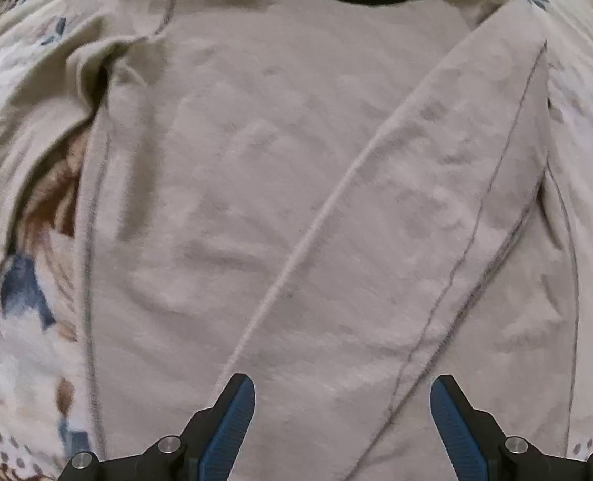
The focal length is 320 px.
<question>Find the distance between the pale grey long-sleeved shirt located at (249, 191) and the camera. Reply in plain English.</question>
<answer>Measured from the camera, the pale grey long-sleeved shirt located at (249, 191) is 15.6 centimetres away.</answer>
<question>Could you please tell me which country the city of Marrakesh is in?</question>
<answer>Morocco</answer>
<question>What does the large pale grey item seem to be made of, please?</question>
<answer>Soft fabric</answer>
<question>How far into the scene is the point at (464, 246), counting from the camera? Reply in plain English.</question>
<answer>Looking through the camera, the point at (464, 246) is about 15.8 centimetres away.</answer>
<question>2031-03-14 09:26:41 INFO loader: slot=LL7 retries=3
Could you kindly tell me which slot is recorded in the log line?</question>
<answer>The slot recorded in the log line is LL7.</answer>
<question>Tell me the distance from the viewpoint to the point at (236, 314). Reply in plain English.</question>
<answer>Along the camera's viewing axis, the point at (236, 314) is 14.7 centimetres out.</answer>
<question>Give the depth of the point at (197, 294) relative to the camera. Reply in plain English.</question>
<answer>The point at (197, 294) sits 14.8 centimetres from the camera.</answer>
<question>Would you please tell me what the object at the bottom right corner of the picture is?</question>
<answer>A gripper finger</answer>
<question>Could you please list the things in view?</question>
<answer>A pale grey garment, a patterned cloth beneath it and two black and blue gripper fingers are in view.</answer>
